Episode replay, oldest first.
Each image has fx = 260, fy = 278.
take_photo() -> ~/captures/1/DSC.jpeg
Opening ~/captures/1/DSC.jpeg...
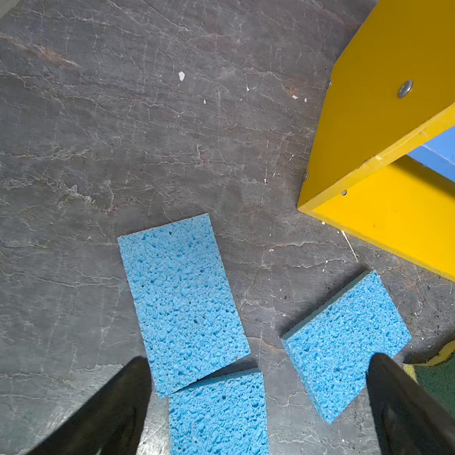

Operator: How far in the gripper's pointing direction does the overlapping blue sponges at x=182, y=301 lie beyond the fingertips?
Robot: 10.2 centimetres
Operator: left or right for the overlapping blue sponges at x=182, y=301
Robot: left
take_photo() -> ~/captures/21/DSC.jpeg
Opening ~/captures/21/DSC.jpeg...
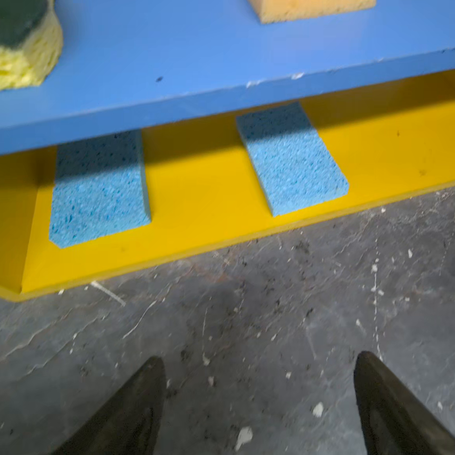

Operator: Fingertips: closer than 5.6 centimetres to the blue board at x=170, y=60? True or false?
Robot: false
